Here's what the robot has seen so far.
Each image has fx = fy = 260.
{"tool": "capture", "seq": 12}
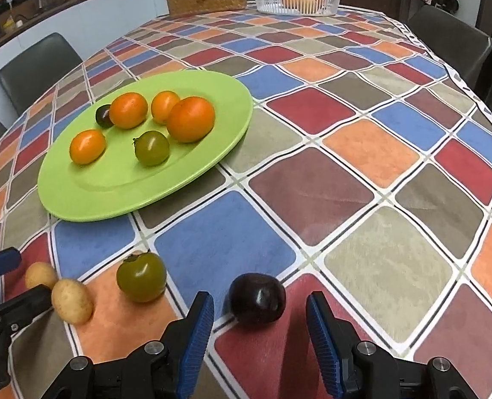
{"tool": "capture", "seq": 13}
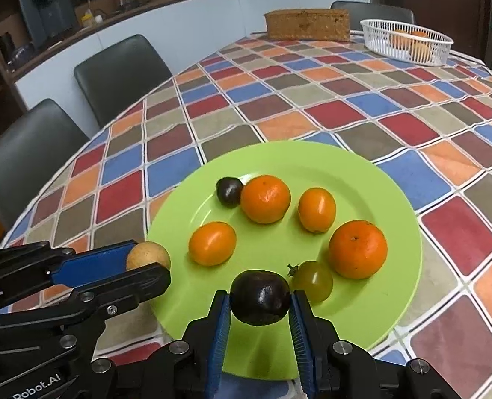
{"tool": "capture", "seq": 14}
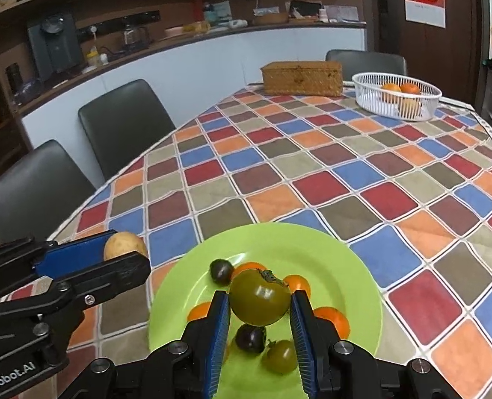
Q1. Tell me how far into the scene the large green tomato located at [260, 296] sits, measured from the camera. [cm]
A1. 10.6

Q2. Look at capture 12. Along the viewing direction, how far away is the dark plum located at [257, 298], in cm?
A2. 11.3

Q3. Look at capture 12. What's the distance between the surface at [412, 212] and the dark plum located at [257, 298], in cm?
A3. 12.5

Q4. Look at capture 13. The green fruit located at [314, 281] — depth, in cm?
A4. 15.2

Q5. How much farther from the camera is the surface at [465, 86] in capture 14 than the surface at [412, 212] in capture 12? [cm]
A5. 129.8

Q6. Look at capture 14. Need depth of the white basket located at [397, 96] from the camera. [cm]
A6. 53.9

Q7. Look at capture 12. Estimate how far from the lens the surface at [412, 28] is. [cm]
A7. 50.5

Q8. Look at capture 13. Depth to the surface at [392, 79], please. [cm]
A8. 41.4

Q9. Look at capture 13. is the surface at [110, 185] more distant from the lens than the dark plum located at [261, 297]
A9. Yes

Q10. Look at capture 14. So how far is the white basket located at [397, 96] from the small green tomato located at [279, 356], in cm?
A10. 62.8

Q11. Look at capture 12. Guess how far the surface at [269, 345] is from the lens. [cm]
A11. 11.6

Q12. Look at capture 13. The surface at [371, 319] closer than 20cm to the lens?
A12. Yes

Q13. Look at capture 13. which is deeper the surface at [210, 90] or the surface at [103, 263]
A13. surface at [210, 90]

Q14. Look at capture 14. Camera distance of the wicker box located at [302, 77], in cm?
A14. 75.0

